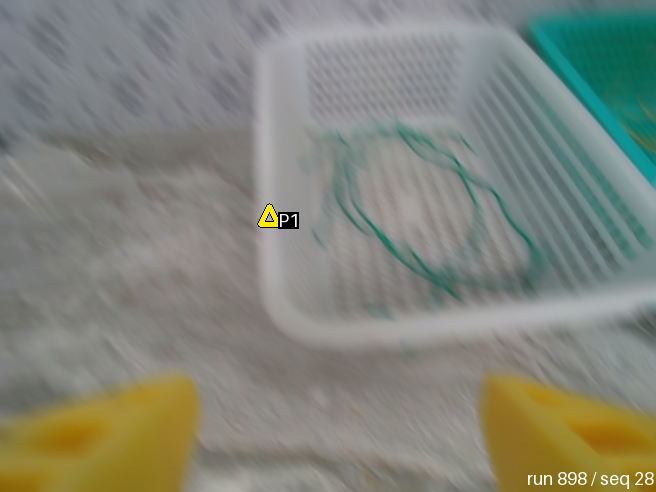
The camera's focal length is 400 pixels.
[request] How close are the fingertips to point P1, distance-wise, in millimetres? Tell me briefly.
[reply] Point P1 lies roughly 179 millimetres from the fingertips.
